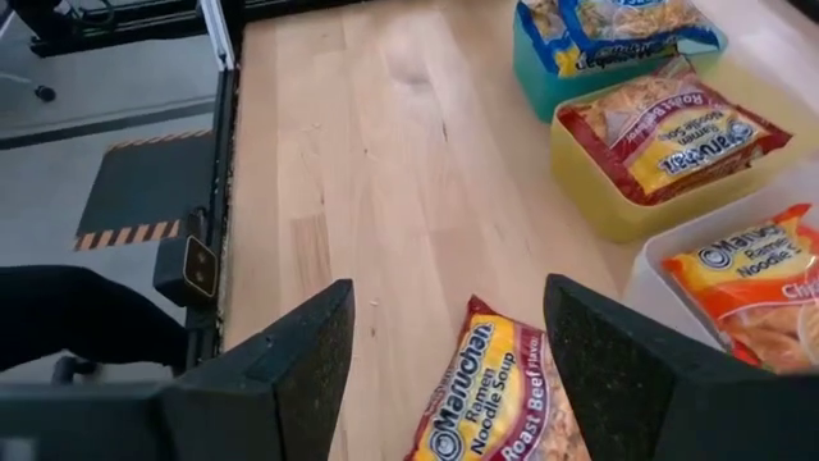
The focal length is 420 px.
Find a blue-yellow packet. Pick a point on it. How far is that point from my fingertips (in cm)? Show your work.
Where the fingertips would meet: pixel (449, 301), depth ≈ 10.9 cm
Blue-yellow packet: pixel (623, 30), depth ≈ 37.0 cm
Forward = object depth − fingertip depth = 37.0 − 10.9 = 26.1 cm
Right of the fingertips ≈ 18.3 cm
Down from the fingertips ≈ -19.9 cm
Distance = √(forward² + right² + down²) = √(26.1² + 18.3² + (-19.9)²) = 37.6 cm
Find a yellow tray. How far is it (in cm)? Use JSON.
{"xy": [623, 222], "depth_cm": 32.9}
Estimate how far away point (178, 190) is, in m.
1.584
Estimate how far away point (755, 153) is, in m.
0.330
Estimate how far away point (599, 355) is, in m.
0.080
